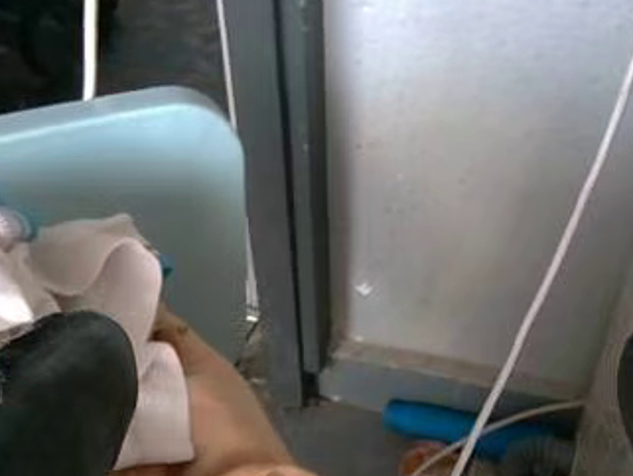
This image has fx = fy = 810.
distant one of the point at (488, 336), the point at (26, 174):
the point at (488, 336)
farthest of the point at (395, 425) and the point at (444, 93):
the point at (395, 425)
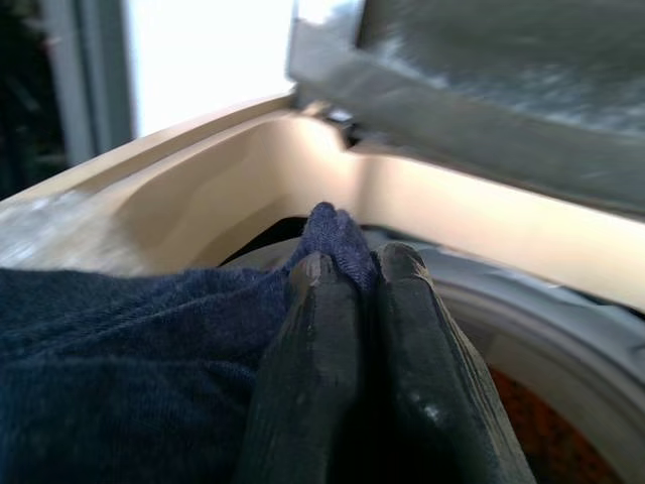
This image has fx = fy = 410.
distant one of the point at (412, 53), the point at (121, 248):
the point at (412, 53)
farthest of the point at (403, 108) and the point at (326, 216):
the point at (403, 108)
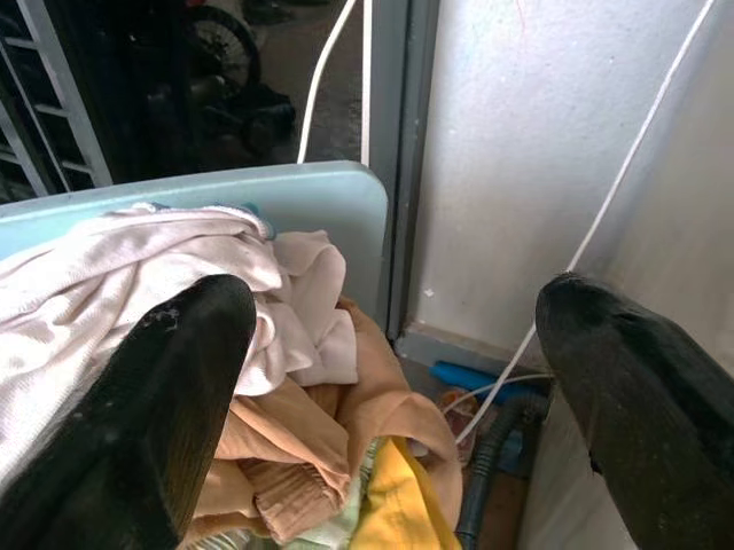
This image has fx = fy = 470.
distant one of the point at (423, 85), the point at (25, 267):
the point at (423, 85)
farthest of the point at (631, 92) and the point at (360, 213):
the point at (631, 92)
